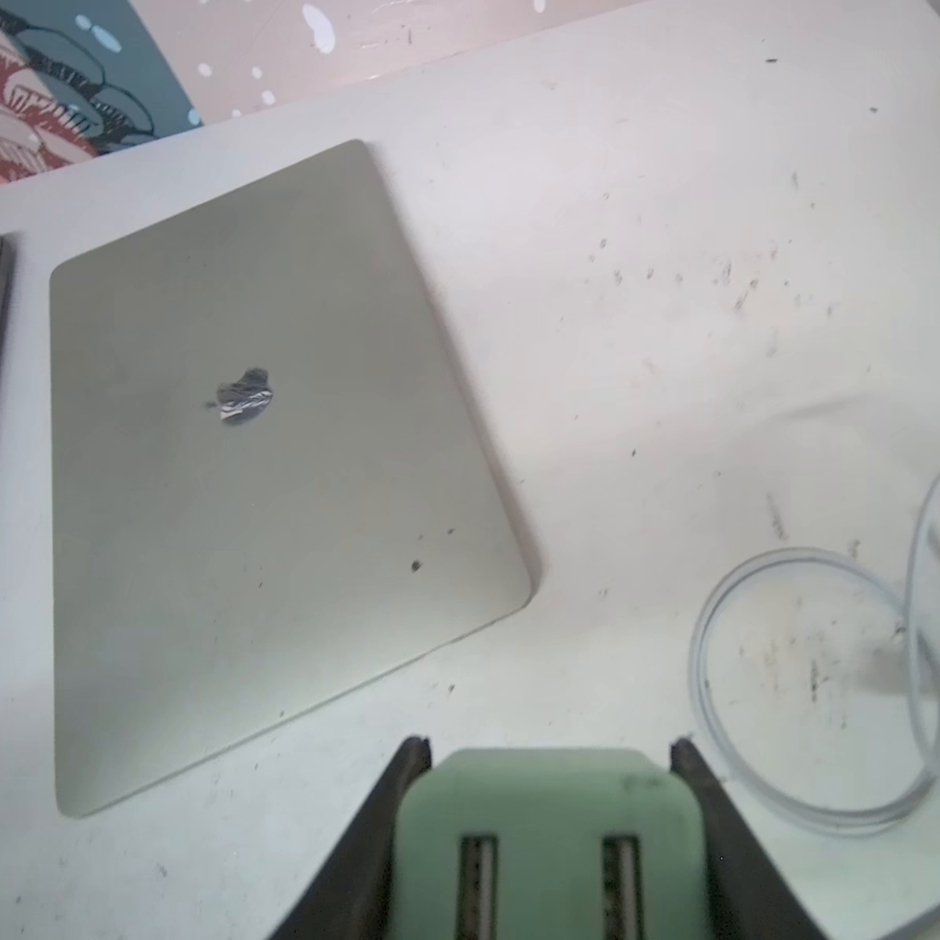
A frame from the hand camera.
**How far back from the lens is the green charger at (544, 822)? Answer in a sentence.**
From the lens, the green charger at (544, 822) is about 6.4 cm away.

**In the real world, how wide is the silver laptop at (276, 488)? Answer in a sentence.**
From the image, the width of the silver laptop at (276, 488) is estimated at 21.9 cm.

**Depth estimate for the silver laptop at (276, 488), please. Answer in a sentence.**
The range from the camera to the silver laptop at (276, 488) is 25.9 cm.

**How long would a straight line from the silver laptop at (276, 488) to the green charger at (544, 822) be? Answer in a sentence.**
The distance of the silver laptop at (276, 488) from the green charger at (544, 822) is about 23.7 cm.

